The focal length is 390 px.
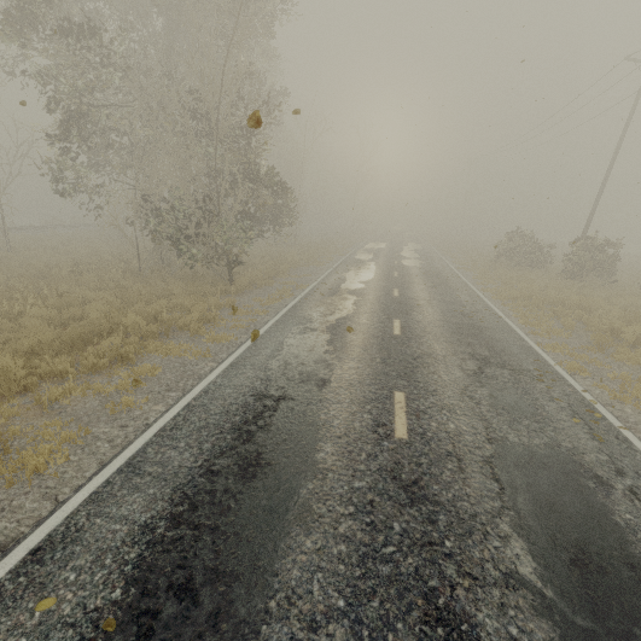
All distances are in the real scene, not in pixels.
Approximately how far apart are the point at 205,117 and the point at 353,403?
11.8m

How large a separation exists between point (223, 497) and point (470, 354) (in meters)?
6.80

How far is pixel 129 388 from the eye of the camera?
24.1ft

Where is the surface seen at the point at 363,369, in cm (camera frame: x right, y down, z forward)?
(89, 101, 796)

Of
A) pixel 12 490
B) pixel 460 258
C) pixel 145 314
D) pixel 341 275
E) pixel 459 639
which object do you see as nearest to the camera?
pixel 459 639

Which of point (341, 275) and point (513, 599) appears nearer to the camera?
point (513, 599)

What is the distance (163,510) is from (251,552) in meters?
1.17

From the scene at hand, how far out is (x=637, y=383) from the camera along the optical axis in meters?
8.58

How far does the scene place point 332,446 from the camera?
5374 millimetres

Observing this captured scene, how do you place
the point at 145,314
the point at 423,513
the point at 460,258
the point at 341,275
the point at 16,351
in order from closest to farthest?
the point at 423,513, the point at 16,351, the point at 145,314, the point at 341,275, the point at 460,258

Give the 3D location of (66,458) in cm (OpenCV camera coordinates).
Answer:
(-347, 188, 531)

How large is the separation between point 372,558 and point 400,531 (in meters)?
0.46

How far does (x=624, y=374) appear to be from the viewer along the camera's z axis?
8748 mm

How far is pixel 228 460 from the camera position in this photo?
198 inches

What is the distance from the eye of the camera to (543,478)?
195 inches

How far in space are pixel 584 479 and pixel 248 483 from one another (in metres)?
4.27

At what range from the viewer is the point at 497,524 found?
4148 millimetres

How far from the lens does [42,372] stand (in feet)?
24.7

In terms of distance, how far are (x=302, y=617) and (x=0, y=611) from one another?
245 cm

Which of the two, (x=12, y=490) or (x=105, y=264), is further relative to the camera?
(x=105, y=264)

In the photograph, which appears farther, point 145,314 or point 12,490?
point 145,314
